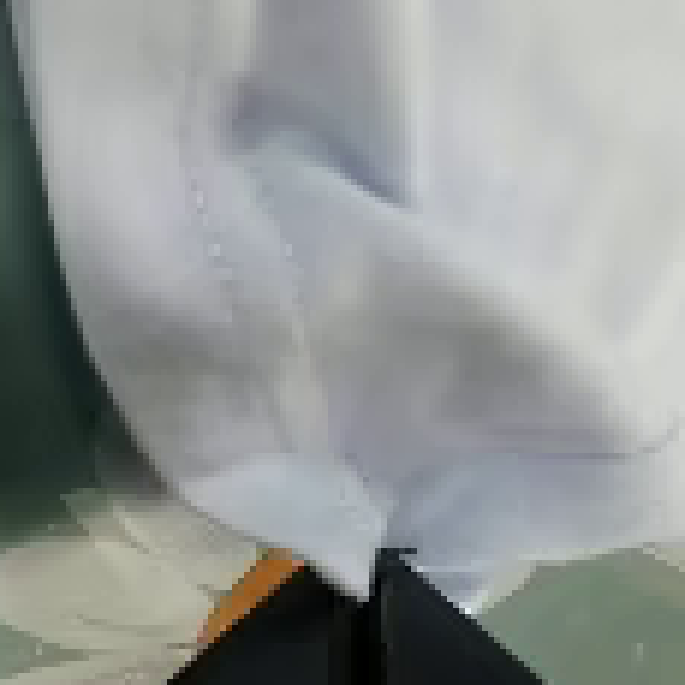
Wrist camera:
### What margin of depth does the spot at pixel 604,26 have over the spot at pixel 32,98 (inches)?
2.4 inches

### Say which is nearer to the lens: the spot at pixel 104,408 or the spot at pixel 122,14.
The spot at pixel 122,14

### Let me know the depth of the spot at pixel 461,175. Answer in inches.
7.1 inches

